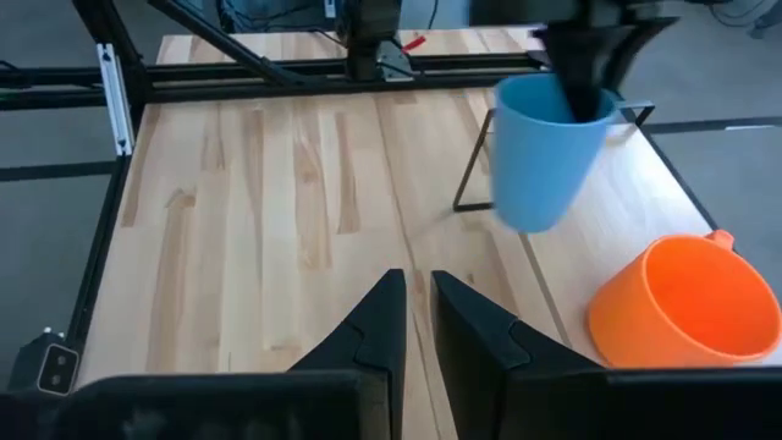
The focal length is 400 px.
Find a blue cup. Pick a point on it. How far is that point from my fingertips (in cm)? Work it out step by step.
Where the fingertips would meet: at (427, 287), depth ≈ 10.9 cm
Blue cup: at (546, 147), depth ≈ 26.0 cm
Ahead = object depth - fingertip depth = 26.0 - 10.9 = 15.1 cm
Right of the fingertips ≈ 9.3 cm
Down from the fingertips ≈ -6.6 cm
Distance = sqrt(ahead^2 + right^2 + down^2) = sqrt(15.1^2 + 9.3^2 + (-6.6)^2) = 18.9 cm
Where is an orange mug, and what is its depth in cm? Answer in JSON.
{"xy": [686, 309], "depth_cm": 30.5}
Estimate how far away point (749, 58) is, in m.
2.499
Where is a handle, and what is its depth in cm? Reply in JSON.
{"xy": [721, 236], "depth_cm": 29.5}
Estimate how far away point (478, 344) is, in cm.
7.3
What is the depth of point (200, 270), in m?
0.488
